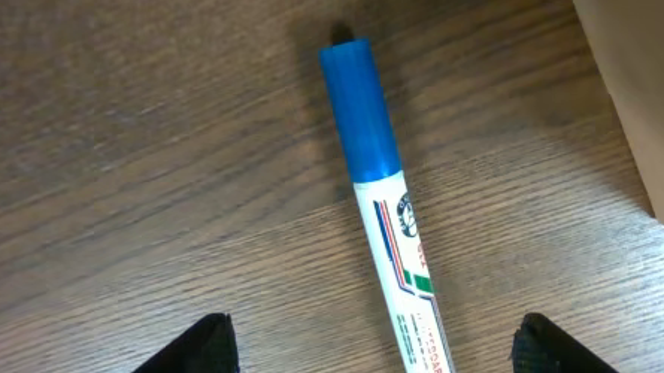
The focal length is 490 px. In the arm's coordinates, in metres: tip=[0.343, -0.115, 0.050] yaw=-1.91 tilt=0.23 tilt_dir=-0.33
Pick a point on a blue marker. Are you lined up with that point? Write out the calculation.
Blue marker: at (355, 90)
Going straight down, the gripper lands at: (378, 246)
Error right in the image ≈ -0.006 m
Error up in the image ≈ 0.044 m
Image right, in the arm's axes = (cos(yaw), sin(yaw)) = (cos(-1.91), sin(-1.91)) = (-0.333, -0.943)
Image up, in the arm's axes = (-sin(yaw), cos(yaw)) = (0.943, -0.333)
Move = error right × image right + error up × image up = -0.006 × (-0.333, -0.943) + 0.044 × (0.943, -0.333) = (0.043, -0.009) m
Goal = tip + move = (0.343, -0.115) + (0.043, -0.009) = (0.386, -0.124) m
Distance to move = √(0.043² + (-0.009)²) = 0.044 m
Lined up (within 0.02 m)? 0.044 ≥ 0.02, so no
